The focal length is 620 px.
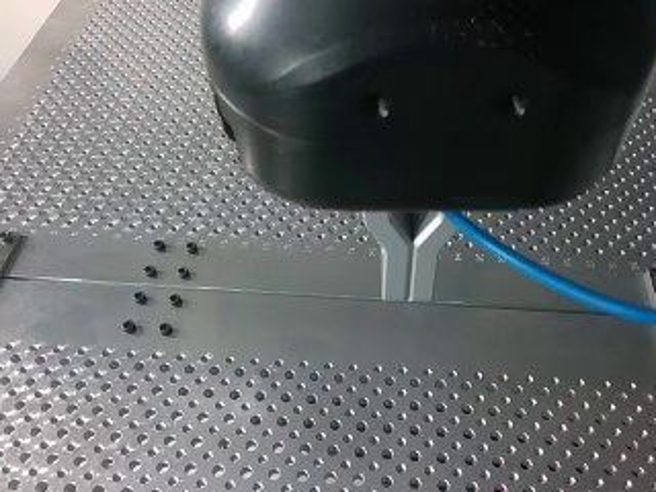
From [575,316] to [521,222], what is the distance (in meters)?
0.115

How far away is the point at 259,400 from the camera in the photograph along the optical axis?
0.484 m

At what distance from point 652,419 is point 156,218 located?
0.470 metres

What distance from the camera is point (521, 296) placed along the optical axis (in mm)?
543

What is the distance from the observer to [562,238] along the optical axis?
58.6 centimetres

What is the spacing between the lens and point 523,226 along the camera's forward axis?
59.8 cm

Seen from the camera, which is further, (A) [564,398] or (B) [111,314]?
(B) [111,314]

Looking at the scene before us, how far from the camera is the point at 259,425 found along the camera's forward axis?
0.470 m

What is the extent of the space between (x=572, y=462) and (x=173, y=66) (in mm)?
633

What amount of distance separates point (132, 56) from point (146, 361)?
1.490ft

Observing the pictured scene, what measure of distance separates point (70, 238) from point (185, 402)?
218mm

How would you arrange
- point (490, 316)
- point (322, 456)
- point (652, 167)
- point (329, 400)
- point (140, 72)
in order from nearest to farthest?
point (322, 456) < point (329, 400) < point (490, 316) < point (652, 167) < point (140, 72)

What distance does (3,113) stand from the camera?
73.3 cm

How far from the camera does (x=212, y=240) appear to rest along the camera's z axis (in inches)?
23.47

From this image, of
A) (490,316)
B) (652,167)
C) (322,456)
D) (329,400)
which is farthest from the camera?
(652,167)

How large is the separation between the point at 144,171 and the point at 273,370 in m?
0.281

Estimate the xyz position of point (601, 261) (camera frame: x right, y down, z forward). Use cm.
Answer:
(25.4, 1.4, 56.7)

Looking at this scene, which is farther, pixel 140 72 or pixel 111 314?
pixel 140 72

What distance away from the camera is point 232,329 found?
52.9cm

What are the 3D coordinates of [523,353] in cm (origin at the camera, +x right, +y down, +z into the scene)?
(16.1, 8.9, 50.4)

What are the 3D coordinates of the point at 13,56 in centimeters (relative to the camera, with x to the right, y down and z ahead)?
(-41.0, -24.7, 84.6)

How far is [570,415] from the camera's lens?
1.539 ft

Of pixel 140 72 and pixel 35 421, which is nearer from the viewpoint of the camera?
pixel 35 421
